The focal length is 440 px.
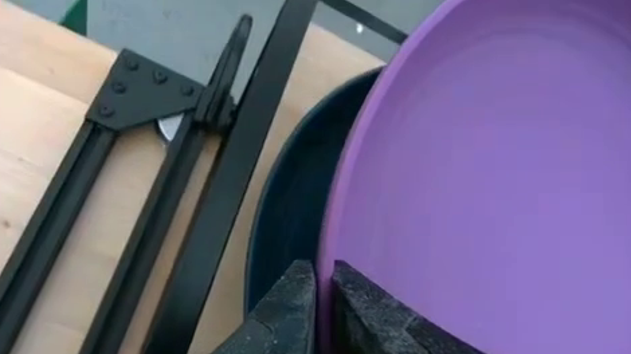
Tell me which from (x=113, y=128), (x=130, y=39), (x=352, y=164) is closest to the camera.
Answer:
(x=352, y=164)

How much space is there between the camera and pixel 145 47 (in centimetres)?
126.1

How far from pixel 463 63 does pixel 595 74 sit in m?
0.06

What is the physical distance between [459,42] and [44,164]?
0.852ft

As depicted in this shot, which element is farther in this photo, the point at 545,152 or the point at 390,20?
the point at 390,20

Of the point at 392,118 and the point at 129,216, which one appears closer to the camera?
the point at 392,118

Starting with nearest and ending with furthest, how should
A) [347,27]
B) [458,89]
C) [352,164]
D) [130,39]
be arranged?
[352,164] → [458,89] → [130,39] → [347,27]

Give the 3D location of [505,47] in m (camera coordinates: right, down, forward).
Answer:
(0.057, -0.039, 0.137)

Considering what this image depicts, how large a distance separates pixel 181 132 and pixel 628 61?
24.5 centimetres

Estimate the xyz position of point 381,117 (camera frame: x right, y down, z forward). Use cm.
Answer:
(1.7, -1.6, 11.7)

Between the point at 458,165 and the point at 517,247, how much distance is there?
3.4cm

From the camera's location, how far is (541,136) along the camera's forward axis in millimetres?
146

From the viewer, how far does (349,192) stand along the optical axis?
0.12 m

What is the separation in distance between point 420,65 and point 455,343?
0.261 feet

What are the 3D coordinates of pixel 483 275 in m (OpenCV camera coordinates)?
(0.051, 0.030, 0.135)

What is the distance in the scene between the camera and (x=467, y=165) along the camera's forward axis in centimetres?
13.5

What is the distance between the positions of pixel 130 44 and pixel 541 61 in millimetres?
1304

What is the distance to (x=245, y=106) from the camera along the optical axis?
146mm

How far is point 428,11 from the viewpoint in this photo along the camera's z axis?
1.84 m

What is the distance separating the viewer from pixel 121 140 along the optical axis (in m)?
0.29

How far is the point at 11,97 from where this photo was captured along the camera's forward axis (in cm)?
27.4

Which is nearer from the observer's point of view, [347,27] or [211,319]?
[211,319]

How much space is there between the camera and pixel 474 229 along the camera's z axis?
0.14 meters
